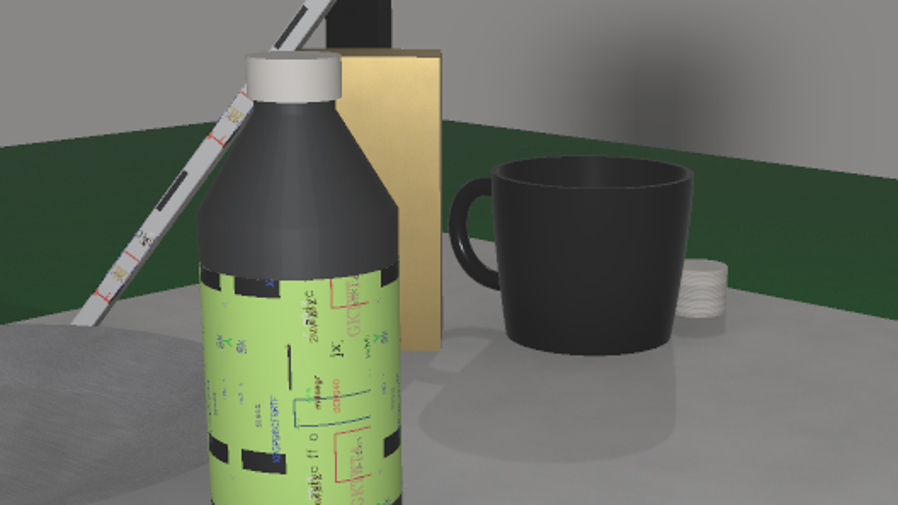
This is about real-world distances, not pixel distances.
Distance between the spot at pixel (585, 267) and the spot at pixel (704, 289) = 10.7 cm
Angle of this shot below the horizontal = 12°
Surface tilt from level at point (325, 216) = 59°
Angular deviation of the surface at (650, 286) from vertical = 7°
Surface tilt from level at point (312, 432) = 90°
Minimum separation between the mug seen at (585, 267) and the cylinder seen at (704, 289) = 1.6 cm
